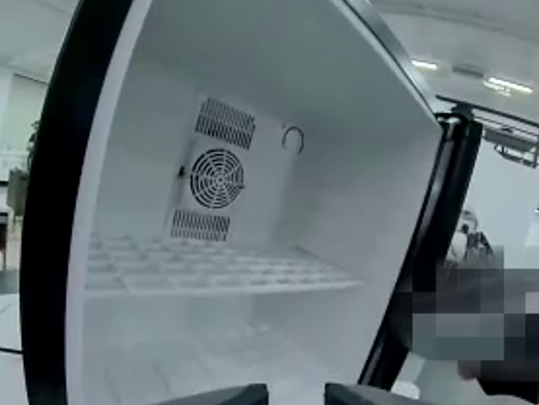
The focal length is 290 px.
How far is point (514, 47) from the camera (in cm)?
374.3
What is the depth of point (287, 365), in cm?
43.7
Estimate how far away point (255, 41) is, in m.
0.25
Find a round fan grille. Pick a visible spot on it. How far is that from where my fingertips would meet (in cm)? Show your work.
Where the fingertips would meet: at (315, 376), depth ≈ 11.0 cm
Round fan grille: at (216, 178), depth ≈ 36.8 cm
Ahead = object depth − fingertip depth = 36.8 − 11.0 = 25.8 cm
Right of the fingertips ≈ -10.9 cm
Down from the fingertips ≈ -13.6 cm
Straight-line distance = √(ahead² + right² + down²) = √(25.8² + (-10.9)² + (-13.6)²) = 31.1 cm
